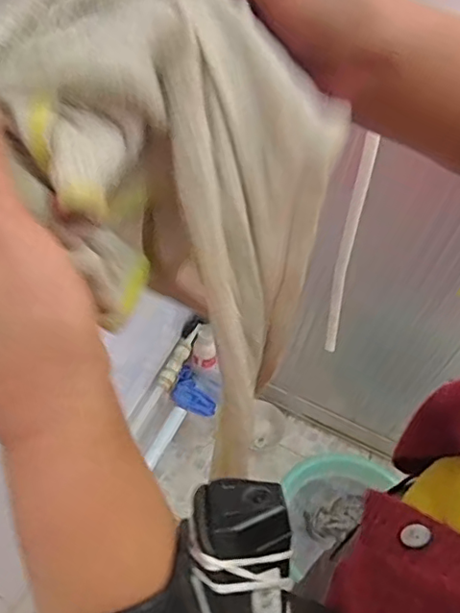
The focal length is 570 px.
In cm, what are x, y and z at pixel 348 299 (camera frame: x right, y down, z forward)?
(32.0, -1.9, 158.8)

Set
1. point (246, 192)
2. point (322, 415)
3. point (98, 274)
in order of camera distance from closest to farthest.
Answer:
1. point (98, 274)
2. point (246, 192)
3. point (322, 415)

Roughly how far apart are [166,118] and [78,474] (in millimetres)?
137

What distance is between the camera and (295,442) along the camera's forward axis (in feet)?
4.712

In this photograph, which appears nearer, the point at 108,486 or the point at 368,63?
the point at 108,486

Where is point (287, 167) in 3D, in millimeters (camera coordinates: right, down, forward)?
(23, -56, 235)

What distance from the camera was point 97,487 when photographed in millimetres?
178

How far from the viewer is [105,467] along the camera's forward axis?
0.180 meters

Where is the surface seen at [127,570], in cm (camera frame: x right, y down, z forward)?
(-3.5, 8.9, 18.7)

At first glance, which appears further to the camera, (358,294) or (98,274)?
(358,294)

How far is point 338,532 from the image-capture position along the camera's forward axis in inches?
48.89

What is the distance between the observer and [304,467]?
129.2 centimetres

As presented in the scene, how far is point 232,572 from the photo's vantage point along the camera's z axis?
20.3 cm

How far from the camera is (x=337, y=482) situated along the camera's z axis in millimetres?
1304

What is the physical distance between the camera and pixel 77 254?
0.672 ft

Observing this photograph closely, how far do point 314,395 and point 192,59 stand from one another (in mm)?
1245

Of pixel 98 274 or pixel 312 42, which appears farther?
pixel 312 42

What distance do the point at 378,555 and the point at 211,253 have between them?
151 millimetres

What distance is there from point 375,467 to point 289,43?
3.933 ft

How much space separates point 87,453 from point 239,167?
0.128 m

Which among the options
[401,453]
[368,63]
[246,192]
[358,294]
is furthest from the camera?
[358,294]

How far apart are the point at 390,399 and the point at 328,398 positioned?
147 millimetres

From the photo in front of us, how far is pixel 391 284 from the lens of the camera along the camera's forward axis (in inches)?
61.50
